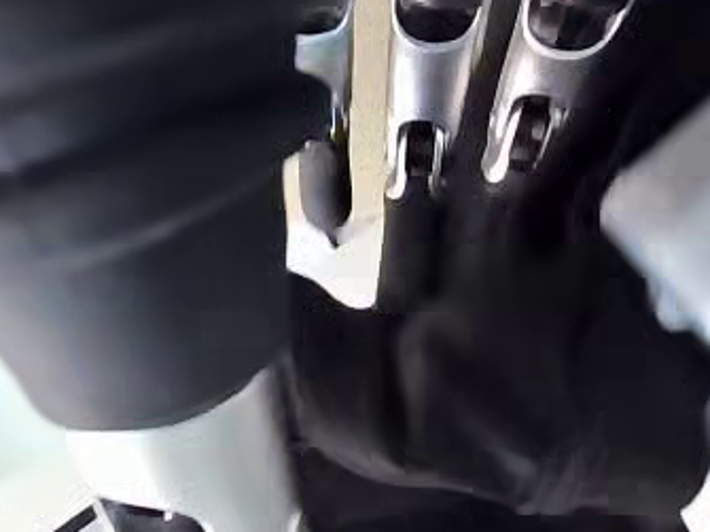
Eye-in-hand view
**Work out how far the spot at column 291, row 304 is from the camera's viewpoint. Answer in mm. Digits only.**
70

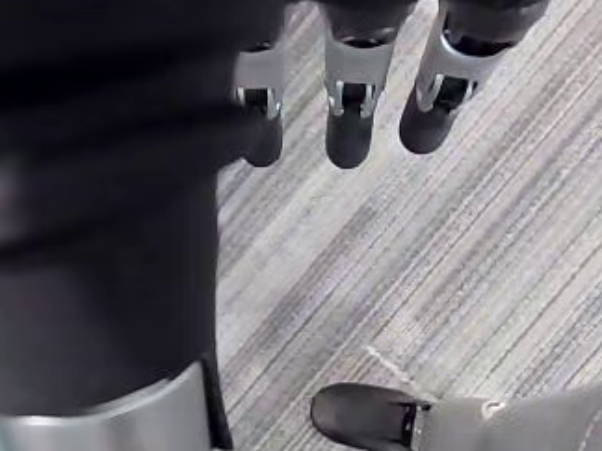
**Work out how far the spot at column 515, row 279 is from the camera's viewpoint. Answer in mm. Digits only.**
607

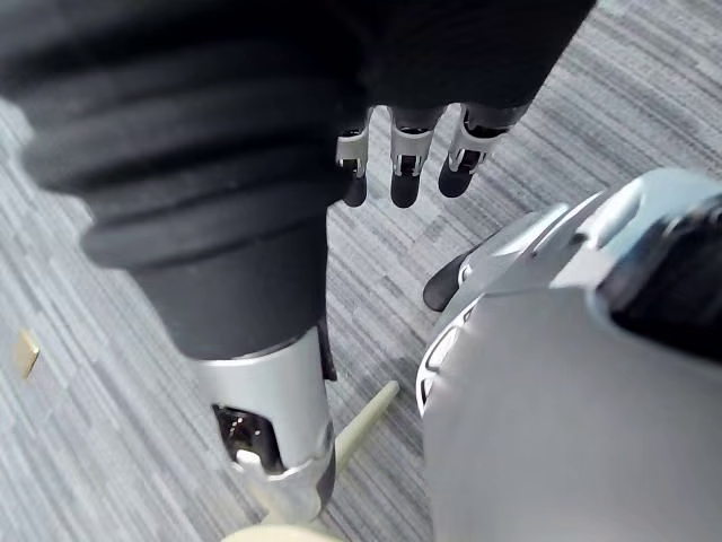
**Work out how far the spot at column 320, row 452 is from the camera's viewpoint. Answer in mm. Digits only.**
76

